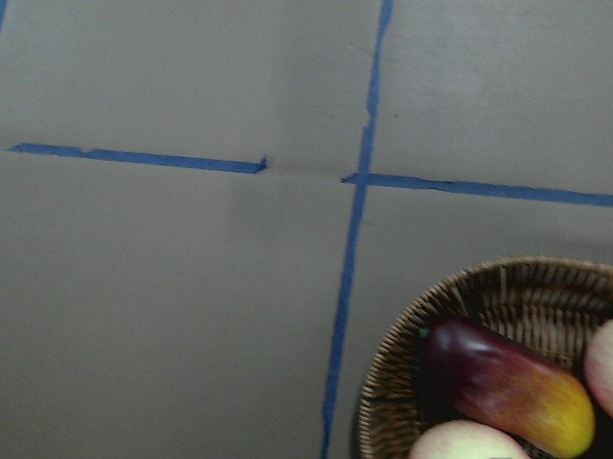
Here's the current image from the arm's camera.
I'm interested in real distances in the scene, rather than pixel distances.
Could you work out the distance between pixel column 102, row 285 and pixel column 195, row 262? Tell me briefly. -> roughly 9.1 cm
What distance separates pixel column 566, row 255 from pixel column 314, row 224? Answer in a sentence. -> I get 19.8 cm.
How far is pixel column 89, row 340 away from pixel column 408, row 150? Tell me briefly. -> approx 32.6 cm
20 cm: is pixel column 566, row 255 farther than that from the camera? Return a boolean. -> true
